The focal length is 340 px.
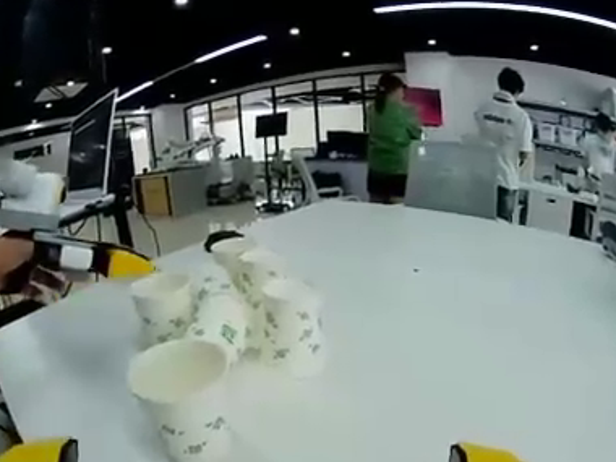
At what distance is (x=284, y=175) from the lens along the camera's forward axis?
16.128ft

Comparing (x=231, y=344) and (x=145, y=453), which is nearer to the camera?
(x=145, y=453)

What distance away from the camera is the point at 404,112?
2233 millimetres

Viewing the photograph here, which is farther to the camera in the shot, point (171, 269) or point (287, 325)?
point (171, 269)

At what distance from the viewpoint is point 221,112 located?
5.30 m

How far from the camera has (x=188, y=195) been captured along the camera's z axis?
473.9 centimetres

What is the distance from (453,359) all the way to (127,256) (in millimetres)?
366

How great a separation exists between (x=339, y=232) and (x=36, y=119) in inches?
229.91

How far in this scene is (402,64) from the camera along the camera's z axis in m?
4.73

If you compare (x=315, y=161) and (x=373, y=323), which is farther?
(x=315, y=161)

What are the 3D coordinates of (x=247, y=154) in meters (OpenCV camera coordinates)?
(-0.939, -1.232, 5.302)

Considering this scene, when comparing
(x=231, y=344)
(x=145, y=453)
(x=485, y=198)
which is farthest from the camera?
(x=485, y=198)

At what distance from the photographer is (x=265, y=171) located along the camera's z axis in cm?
500.5

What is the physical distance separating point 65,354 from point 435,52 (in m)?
5.18

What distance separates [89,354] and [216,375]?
0.845ft

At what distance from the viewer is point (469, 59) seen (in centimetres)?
403.6

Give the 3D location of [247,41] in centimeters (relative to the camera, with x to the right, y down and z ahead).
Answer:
(-67.8, -246.1, 383.8)

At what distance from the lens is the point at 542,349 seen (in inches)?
13.23

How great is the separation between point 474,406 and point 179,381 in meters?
0.26

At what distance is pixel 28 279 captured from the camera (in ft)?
0.92

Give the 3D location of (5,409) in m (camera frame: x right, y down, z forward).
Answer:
(-0.369, 0.208, 0.250)

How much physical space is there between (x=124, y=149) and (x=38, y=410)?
555.3cm

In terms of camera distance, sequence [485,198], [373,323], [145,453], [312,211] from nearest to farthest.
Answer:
[145,453], [373,323], [312,211], [485,198]
